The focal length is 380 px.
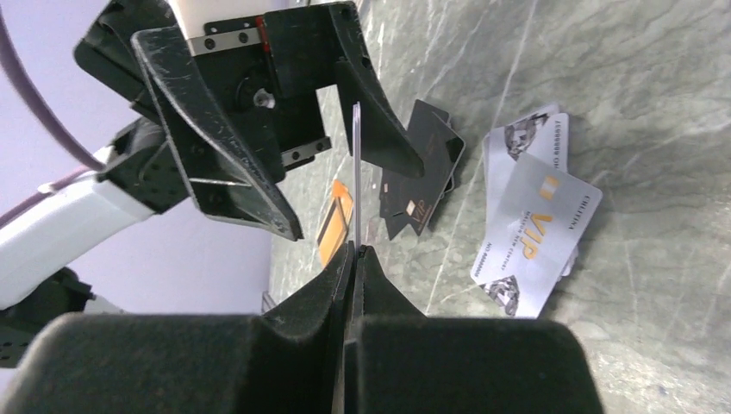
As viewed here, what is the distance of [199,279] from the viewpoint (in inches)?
32.75

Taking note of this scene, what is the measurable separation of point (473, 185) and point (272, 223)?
14.1 centimetres

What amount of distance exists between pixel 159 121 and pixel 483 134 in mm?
242

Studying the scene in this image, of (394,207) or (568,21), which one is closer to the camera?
(568,21)

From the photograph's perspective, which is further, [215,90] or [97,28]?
[97,28]

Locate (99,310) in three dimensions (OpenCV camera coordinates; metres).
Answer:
(-0.328, 0.127, 0.445)

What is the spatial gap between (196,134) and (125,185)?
0.470ft

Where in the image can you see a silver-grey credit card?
(356,173)

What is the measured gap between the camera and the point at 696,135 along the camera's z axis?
0.144 meters

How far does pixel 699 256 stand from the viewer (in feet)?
0.464

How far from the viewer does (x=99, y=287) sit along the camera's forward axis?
74.7 cm

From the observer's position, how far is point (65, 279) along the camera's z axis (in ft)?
1.351

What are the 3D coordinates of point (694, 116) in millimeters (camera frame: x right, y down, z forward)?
(127, -35, 146)

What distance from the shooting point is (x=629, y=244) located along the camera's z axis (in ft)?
0.539

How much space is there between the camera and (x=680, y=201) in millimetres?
148

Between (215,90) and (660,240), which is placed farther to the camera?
(215,90)

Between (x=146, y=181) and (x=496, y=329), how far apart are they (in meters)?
0.332

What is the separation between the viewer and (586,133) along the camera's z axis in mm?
186
